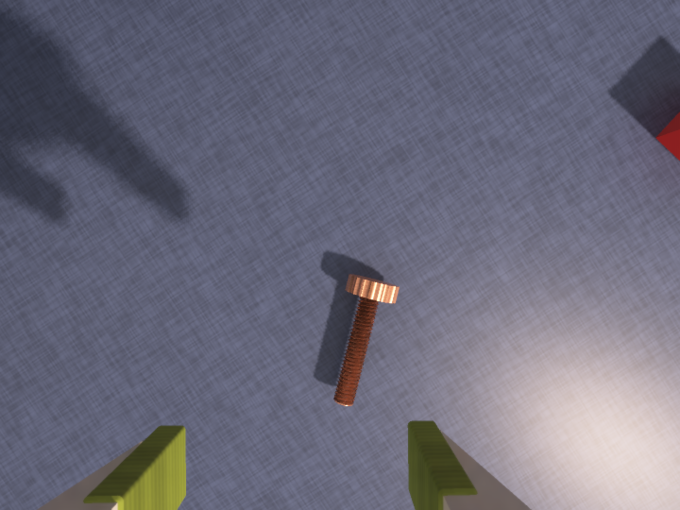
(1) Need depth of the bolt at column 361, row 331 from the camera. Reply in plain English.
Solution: The camera is separated from the bolt at column 361, row 331 by 9.1 inches.
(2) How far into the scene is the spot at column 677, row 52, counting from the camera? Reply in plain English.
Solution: From the lens, the spot at column 677, row 52 is about 9.8 inches away.
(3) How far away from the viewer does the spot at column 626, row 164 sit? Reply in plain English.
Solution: The distance from the camera to the spot at column 626, row 164 is 9.8 inches.
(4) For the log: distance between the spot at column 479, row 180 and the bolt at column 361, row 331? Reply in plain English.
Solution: The actual distance between the spot at column 479, row 180 and the bolt at column 361, row 331 is close to 4.4 inches.
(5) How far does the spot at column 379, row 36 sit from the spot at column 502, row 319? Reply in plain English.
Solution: The spot at column 502, row 319 and the spot at column 379, row 36 sit about 7.1 inches from each other.
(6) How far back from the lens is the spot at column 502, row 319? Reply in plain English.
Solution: The range from the camera to the spot at column 502, row 319 is 9.9 inches.
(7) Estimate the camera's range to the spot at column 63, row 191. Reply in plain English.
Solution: In camera coordinates, the spot at column 63, row 191 has a depth of 9.8 inches.
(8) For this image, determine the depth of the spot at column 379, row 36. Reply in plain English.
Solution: As far as I can tell, the spot at column 379, row 36 is 9.8 inches from the camera.
